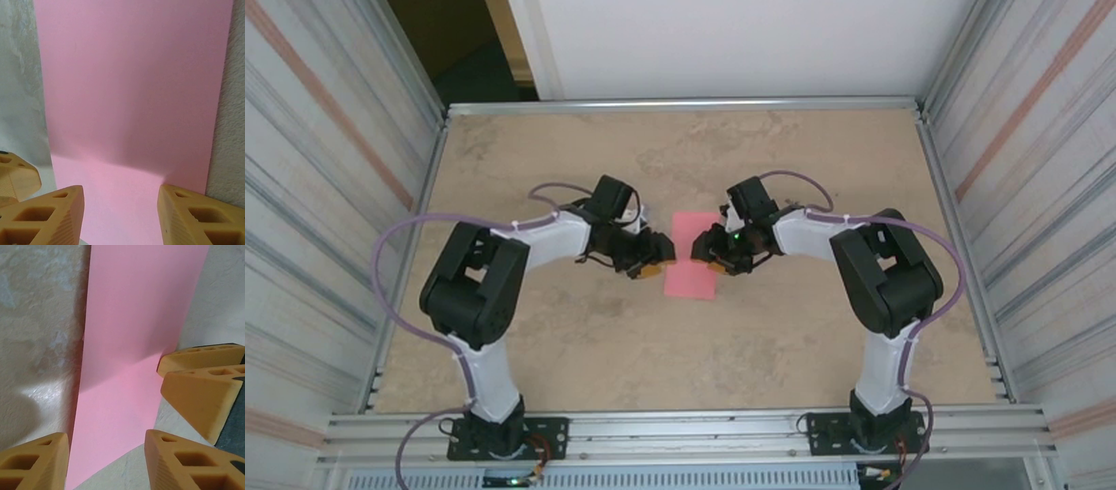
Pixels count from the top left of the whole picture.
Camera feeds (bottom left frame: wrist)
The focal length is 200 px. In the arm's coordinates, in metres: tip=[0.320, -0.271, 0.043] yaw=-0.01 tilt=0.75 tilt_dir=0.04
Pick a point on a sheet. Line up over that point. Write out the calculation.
Sheet: at (135, 321)
Going straight down, the gripper lands at: (73, 413)
Gap right in the picture ≈ 0.048 m
Gap up in the picture ≈ 0.044 m
Picture right, in the arm's axes = (cos(yaw), sin(yaw)) = (cos(-0.01), sin(-0.01)) = (1.000, -0.010)
Picture up, in the arm's axes = (-sin(yaw), cos(yaw)) = (0.010, 1.000)
Move = gap right · picture right + gap up · picture up = 0.048 · (1.000, -0.010) + 0.044 · (0.010, 1.000) = (0.048, 0.044) m
Goal = tip + move = (0.320, -0.271) + (0.048, 0.044) = (0.368, -0.227) m
Distance to move = √(0.048² + 0.044²) = 0.065 m
Lined up already (within 0.02 m)? 0.065 ≥ 0.02, so no
